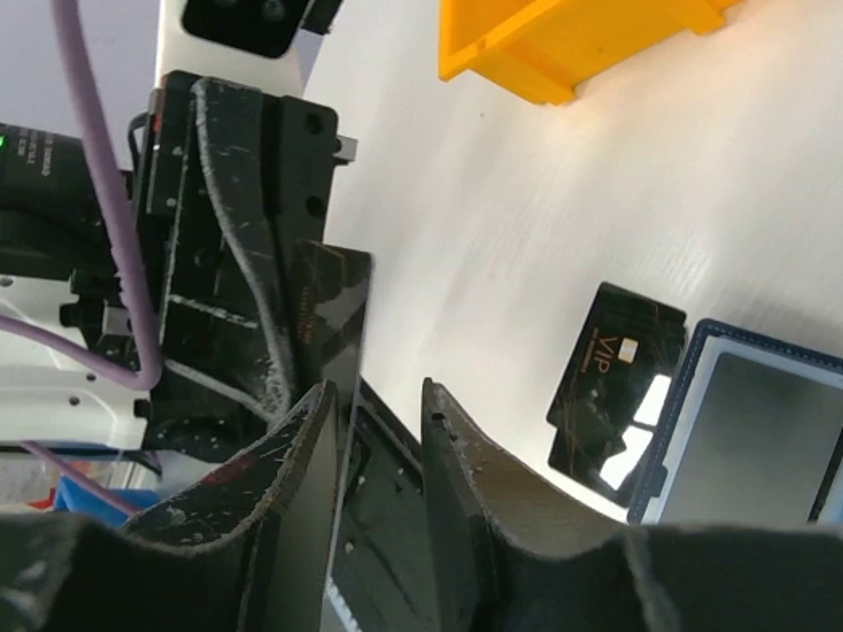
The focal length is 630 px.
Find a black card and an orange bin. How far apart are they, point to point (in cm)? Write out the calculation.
Black card: pixel (605, 411), depth ≈ 32.7 cm
Orange bin: pixel (550, 0), depth ≈ 30.0 cm
Difference in the image plane ≈ 20.4 cm
Depth difference = 32.7 − 30.0 = 2.7 cm
Straight-line distance = √(difference in the image plane² + depth difference²) = √(20.4² + 2.7²) = 20.6 cm
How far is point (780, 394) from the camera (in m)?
0.250
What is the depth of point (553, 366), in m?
0.361
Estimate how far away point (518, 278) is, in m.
0.393
